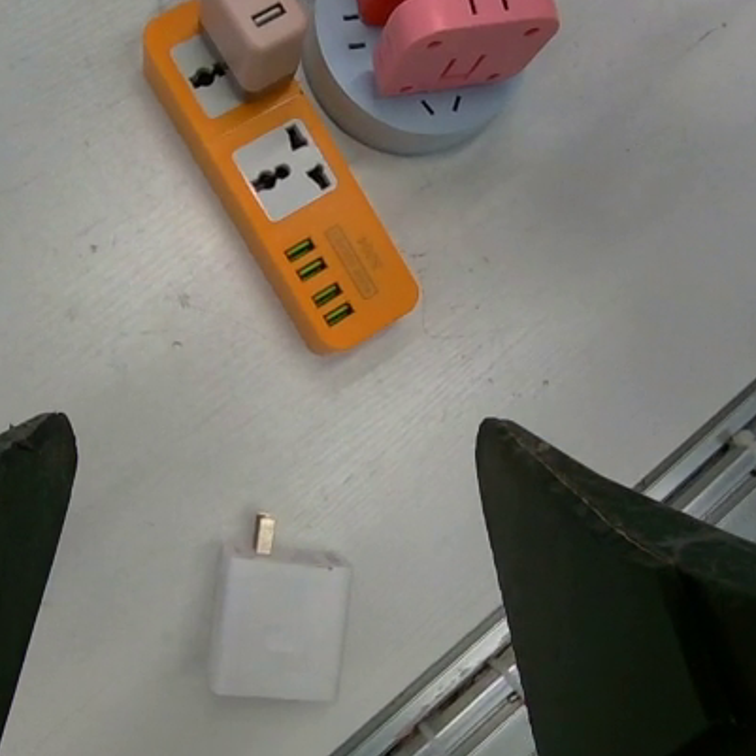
Question: If I put my fingers on the left side of the white plug adapter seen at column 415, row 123, from the camera's view, are they between the white plug adapter and the white charger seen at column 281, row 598?
A) yes
B) no
Answer: A

Question: Would a robot that believes the white charger is further right than the white plug adapter in this view be mistaken?
A) no
B) yes
Answer: B

